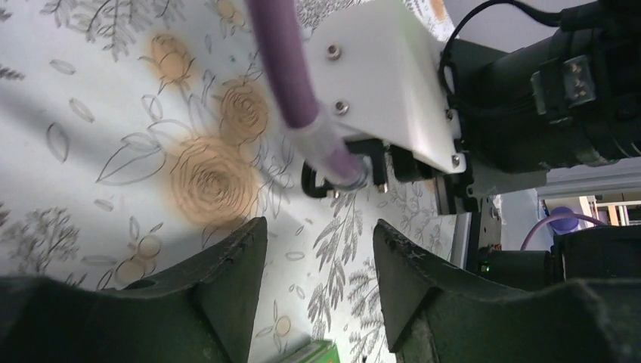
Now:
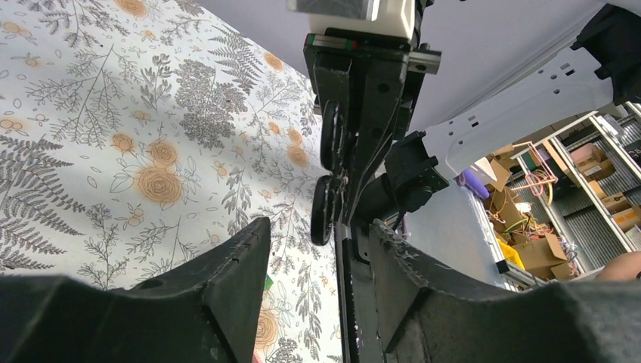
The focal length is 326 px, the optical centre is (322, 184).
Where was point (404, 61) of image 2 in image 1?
moved
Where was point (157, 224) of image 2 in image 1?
hidden
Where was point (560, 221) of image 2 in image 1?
hidden
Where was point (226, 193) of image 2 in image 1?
[326, 224]
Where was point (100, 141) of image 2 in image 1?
[121, 38]
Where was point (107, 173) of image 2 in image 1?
[109, 128]
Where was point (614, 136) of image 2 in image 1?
out of view
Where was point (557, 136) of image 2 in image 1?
[629, 206]
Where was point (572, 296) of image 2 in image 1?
on the gripper
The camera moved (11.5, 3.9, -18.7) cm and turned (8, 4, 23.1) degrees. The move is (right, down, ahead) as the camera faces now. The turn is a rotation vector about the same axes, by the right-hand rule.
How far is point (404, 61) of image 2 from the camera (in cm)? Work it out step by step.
In image 1: it moved, so can't triangulate
Depth by eye ≈ 17.9 cm
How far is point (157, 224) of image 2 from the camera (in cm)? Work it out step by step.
In image 1: hidden, so can't triangulate
Depth by eye ≈ 30.5 cm
